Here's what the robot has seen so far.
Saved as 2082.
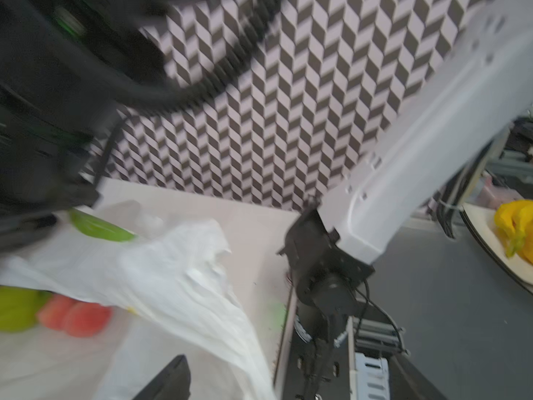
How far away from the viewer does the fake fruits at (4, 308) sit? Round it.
approx. 27 centimetres

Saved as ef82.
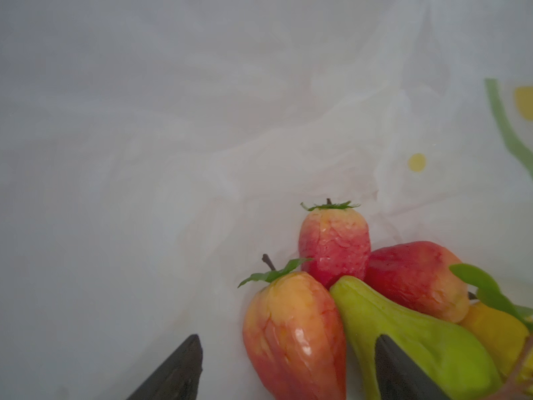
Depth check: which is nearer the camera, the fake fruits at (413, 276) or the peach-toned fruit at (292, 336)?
the peach-toned fruit

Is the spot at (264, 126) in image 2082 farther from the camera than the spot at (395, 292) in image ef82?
yes

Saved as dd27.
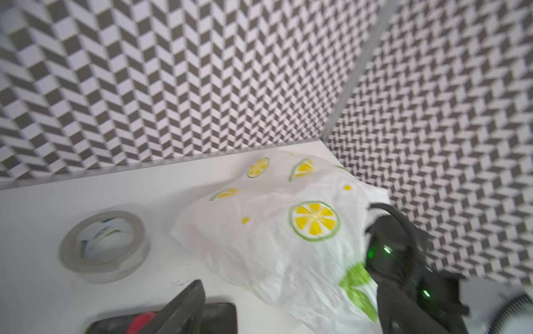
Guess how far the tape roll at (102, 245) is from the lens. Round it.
approx. 33 centimetres

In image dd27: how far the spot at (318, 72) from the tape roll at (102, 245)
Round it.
approx. 67 centimetres

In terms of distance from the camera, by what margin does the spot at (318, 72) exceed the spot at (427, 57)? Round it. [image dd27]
approx. 12 centimetres

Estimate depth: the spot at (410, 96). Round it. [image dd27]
approx. 53 centimetres

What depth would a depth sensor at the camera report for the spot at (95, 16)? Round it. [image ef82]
approx. 31 centimetres

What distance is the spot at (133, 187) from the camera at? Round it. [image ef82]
approx. 23 centimetres

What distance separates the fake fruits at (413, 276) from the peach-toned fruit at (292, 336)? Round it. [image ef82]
approx. 10 centimetres

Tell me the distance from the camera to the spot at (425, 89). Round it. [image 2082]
approx. 17 centimetres

